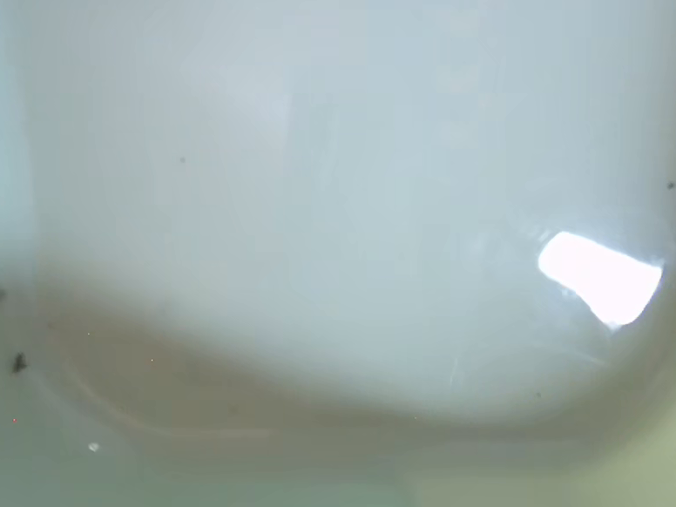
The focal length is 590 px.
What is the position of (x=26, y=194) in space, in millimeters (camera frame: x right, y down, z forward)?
(-42, -8, 83)

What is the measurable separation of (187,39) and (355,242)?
0.034 meters

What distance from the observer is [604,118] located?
0.248 feet

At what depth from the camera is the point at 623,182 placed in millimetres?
78

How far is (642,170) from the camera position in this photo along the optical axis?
0.252 feet

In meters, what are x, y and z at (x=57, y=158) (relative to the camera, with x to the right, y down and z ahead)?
(-0.038, -0.012, 0.082)

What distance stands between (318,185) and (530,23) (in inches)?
1.37

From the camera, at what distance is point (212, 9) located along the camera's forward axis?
0.076m

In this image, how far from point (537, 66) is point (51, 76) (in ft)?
0.211

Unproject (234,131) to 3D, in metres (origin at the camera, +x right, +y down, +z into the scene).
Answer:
(-0.014, -0.016, 0.080)

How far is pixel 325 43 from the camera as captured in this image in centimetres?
7.7

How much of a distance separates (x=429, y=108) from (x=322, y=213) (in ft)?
0.066

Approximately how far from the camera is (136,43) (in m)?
0.078

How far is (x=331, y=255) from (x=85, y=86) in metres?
0.039

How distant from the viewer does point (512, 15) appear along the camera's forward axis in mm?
73

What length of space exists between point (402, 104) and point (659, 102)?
0.034 metres

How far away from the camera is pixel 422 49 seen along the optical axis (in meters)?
0.076

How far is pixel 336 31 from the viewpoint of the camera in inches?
2.99
